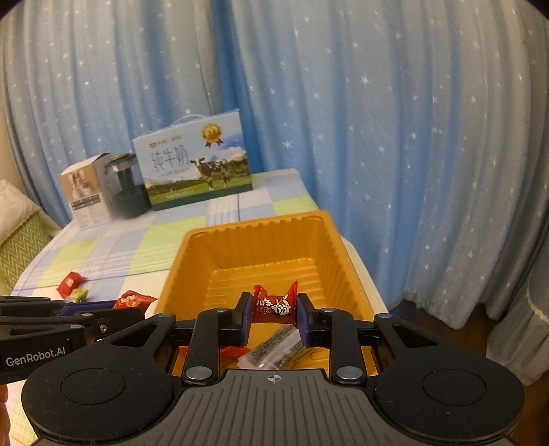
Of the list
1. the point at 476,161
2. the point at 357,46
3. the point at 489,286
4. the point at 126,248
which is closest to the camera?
the point at 126,248

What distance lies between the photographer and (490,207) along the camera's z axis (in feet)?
2.142

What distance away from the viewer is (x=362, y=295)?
0.226 metres

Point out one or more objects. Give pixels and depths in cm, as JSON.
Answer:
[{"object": "silver-and-black packet", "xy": [275, 348], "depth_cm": 23.9}, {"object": "orange tray", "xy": [271, 237], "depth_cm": 37.8}, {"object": "red sweet", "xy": [233, 353], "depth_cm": 24.3}]

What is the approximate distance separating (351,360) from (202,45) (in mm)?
806

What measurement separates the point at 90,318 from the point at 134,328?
0.218 ft

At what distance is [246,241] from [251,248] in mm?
14

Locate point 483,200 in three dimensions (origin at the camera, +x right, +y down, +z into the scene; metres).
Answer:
(0.731, -0.128, 0.665)

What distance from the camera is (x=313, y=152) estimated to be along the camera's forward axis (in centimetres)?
75.7

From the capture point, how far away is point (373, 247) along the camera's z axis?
2.920ft

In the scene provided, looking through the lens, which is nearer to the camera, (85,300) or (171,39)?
(85,300)

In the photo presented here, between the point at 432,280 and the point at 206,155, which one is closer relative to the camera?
the point at 206,155

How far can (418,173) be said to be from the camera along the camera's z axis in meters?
0.759

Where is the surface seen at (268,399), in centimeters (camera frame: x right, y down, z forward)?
(-0.1, 3.5, 4.8)

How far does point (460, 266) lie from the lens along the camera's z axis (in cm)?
83.5

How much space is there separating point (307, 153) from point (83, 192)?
0.678 m

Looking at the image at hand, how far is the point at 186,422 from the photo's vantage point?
0.130 ft

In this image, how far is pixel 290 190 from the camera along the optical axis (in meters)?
0.615
